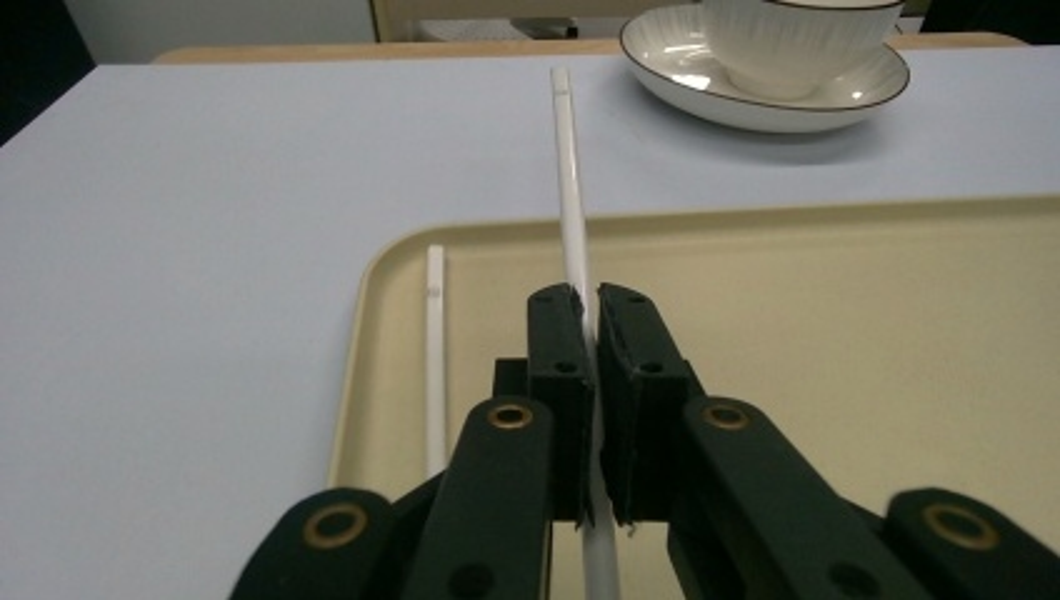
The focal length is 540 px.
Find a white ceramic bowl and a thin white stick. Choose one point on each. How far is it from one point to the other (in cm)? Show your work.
White ceramic bowl: at (786, 43), depth ≈ 29.8 cm
Thin white stick: at (598, 533), depth ≈ 8.6 cm
Difference in the image plane ≈ 22.2 cm
Depth difference = 29.8 − 8.6 = 21.2 cm
Straight-line distance = √(difference in the image plane² + depth difference²) = √(22.2² + 21.2²) = 30.7 cm
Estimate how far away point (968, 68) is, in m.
0.41
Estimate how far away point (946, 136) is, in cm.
33.4
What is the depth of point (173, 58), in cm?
45.8
